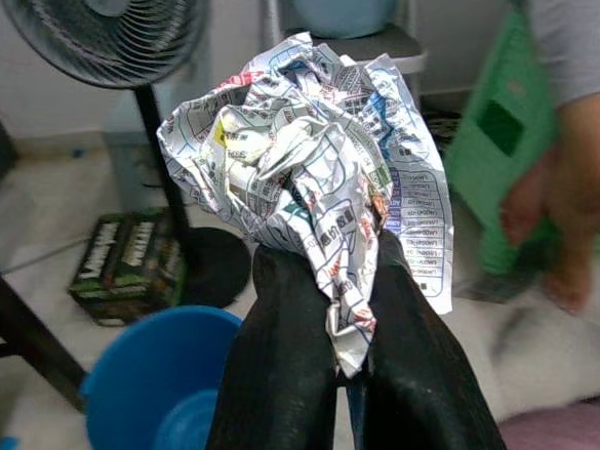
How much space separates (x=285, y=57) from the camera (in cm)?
10.2

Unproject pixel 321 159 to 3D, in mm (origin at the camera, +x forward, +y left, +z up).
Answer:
(80, -4, 13)

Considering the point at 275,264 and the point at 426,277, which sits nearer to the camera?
the point at 275,264

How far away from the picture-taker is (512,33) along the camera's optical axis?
2.786ft

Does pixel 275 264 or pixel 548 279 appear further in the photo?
pixel 548 279

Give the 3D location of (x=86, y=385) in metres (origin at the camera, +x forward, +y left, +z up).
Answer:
(0.598, 0.309, -0.233)

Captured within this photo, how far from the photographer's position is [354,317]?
6.1 cm

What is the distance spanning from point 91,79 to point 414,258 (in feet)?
1.984

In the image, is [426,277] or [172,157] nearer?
[172,157]

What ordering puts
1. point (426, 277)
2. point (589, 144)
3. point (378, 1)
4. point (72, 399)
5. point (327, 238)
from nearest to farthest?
point (327, 238) → point (426, 277) → point (589, 144) → point (72, 399) → point (378, 1)

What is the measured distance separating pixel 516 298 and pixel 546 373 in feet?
0.577

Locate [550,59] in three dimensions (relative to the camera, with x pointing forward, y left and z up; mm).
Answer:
(627, -379, 250)

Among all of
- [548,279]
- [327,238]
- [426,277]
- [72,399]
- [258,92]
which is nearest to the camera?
[327,238]

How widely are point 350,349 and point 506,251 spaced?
991 mm

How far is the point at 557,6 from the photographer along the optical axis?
24.41 inches

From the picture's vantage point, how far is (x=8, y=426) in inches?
32.40

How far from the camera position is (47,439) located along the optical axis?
805mm

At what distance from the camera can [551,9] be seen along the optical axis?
2.064ft

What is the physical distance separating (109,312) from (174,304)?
14.0 cm

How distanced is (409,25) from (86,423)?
120.2cm

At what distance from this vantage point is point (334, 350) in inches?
2.42

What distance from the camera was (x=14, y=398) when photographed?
85.6 cm

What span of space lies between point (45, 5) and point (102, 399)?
21.91 inches
